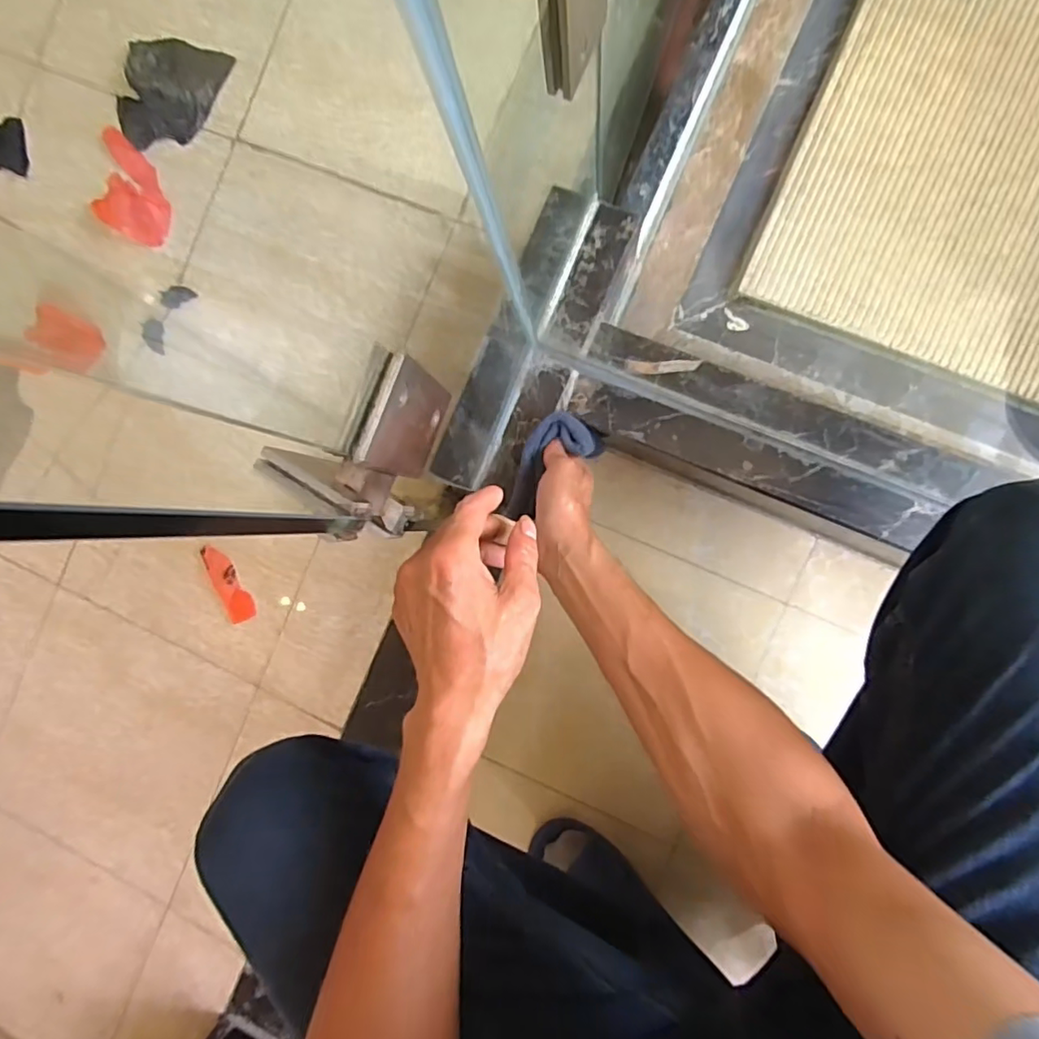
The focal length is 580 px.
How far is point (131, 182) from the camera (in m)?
0.690
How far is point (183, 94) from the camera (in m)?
0.680
